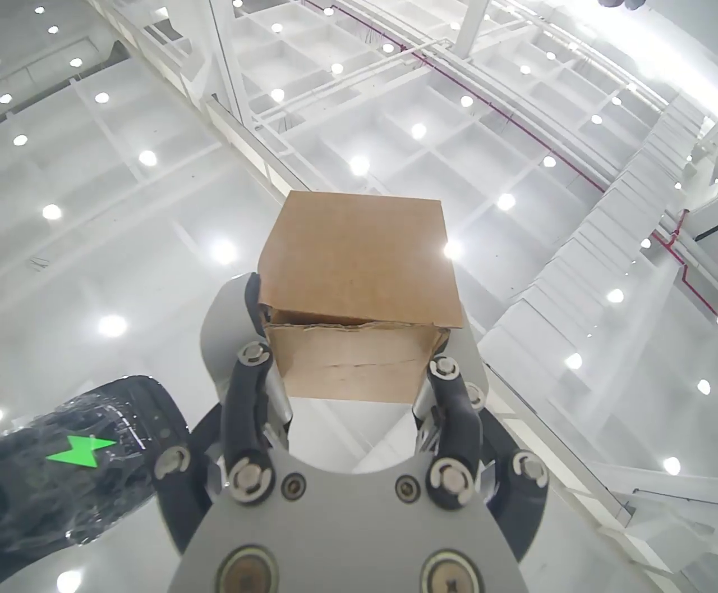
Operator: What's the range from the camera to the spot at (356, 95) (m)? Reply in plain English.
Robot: The scene depth at the spot at (356, 95) is 6.49 m.
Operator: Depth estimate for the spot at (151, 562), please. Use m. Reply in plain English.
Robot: In this image, the depth of the spot at (151, 562) is roughly 2.79 m.
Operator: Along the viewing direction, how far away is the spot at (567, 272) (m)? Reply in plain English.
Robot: The distance from the camera to the spot at (567, 272) is 5.55 m.
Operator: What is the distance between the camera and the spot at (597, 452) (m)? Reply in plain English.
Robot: The camera sees the spot at (597, 452) at a depth of 4.59 m.
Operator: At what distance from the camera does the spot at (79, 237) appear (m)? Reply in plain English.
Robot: From the viewpoint of this photo, the spot at (79, 237) is 4.75 m away.
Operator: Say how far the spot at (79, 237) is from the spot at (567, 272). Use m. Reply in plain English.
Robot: The 3D distance between the spot at (79, 237) and the spot at (567, 272) comes to 9.82 m.
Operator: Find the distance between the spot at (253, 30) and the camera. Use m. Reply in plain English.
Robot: The spot at (253, 30) sits 6.17 m from the camera.
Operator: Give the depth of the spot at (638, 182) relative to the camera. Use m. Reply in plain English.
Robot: The z-distance from the camera to the spot at (638, 182) is 5.21 m.
